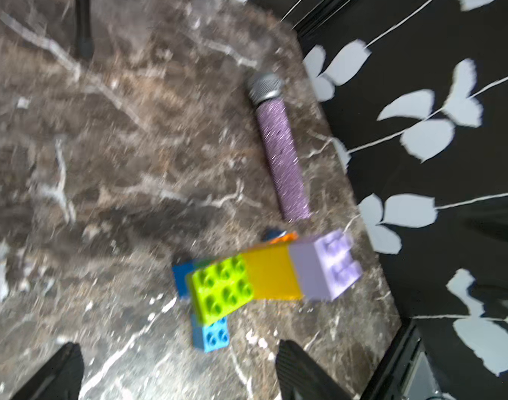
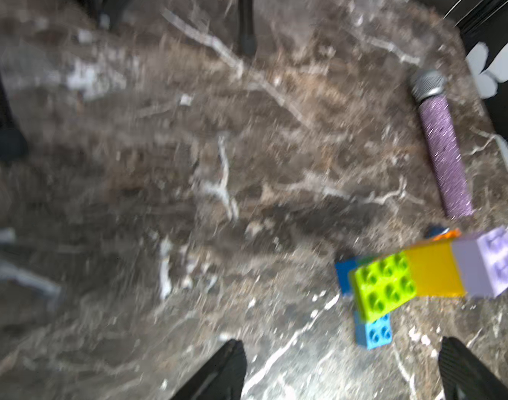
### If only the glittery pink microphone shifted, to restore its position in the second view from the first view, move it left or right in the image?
Right

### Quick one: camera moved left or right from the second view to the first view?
Right

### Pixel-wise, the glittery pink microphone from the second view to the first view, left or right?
Left

